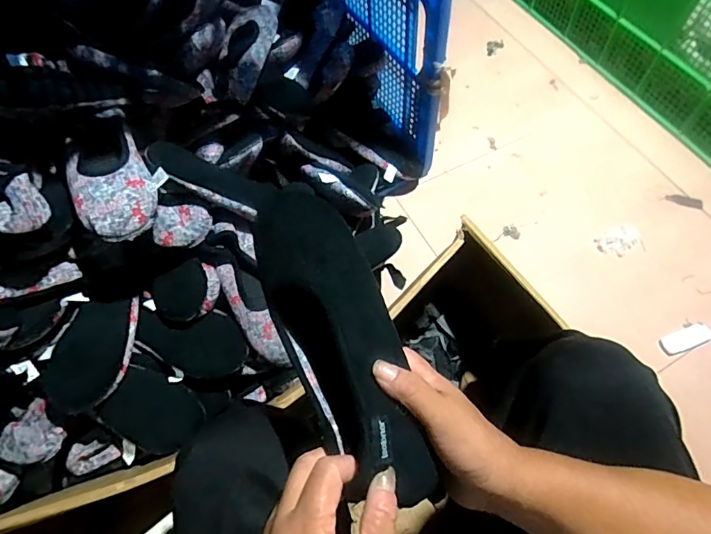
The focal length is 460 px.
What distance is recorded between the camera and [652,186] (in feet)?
3.366

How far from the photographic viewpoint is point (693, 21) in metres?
1.010

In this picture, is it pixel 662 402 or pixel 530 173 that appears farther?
pixel 530 173

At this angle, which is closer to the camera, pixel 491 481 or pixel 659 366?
pixel 491 481

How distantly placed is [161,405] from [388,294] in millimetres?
380

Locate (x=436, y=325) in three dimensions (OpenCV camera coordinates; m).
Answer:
(0.141, 0.099, 0.789)

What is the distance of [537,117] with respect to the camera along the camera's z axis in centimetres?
119.4

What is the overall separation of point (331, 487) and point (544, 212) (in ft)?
2.894

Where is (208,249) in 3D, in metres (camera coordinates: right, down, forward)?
(-0.218, -0.028, 0.704)

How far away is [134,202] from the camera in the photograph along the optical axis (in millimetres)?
621

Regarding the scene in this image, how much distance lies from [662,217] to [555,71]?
56.7cm

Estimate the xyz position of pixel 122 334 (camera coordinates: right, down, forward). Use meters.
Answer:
(-0.334, 0.095, 0.695)

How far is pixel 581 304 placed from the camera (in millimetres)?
914

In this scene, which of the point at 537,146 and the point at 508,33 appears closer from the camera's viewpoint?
the point at 537,146

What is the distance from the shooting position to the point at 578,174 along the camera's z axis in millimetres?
1073

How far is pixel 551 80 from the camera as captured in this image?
1.263m

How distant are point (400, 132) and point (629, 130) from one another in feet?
2.022

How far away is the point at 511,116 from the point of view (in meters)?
1.189

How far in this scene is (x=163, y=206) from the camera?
70.5cm

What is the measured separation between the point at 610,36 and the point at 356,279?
1.305m

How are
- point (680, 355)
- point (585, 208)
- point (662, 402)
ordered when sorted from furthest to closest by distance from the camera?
1. point (585, 208)
2. point (680, 355)
3. point (662, 402)

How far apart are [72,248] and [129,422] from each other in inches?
10.07

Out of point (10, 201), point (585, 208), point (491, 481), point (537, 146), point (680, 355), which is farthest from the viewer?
point (537, 146)
